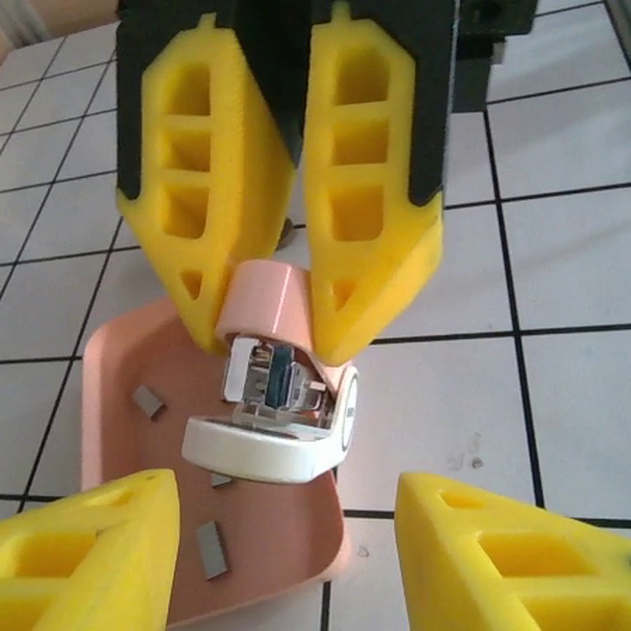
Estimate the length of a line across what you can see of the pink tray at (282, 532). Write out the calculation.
Physical size ≈ 18.7 cm
Edge pixels: (107, 323), (279, 594)
Size in the image = √((279 - 107)² + (594 - 323)²) = 321 px
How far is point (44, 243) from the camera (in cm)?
49.4
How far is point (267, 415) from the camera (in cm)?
10.9
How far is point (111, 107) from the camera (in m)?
0.591
